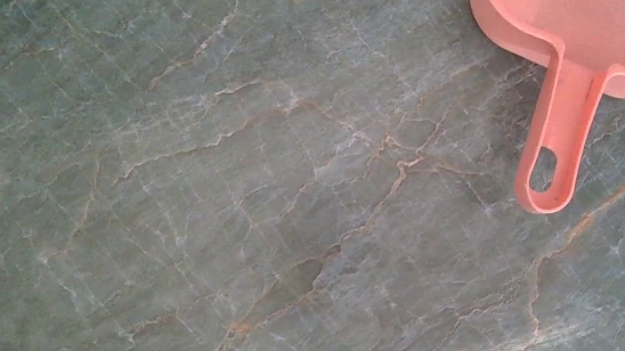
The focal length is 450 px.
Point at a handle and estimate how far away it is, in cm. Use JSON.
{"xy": [571, 92], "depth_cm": 21.4}
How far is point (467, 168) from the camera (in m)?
0.245
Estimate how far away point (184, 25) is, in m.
0.227
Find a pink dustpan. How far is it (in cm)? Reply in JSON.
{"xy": [624, 27], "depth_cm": 24.4}
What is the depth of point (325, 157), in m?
0.238
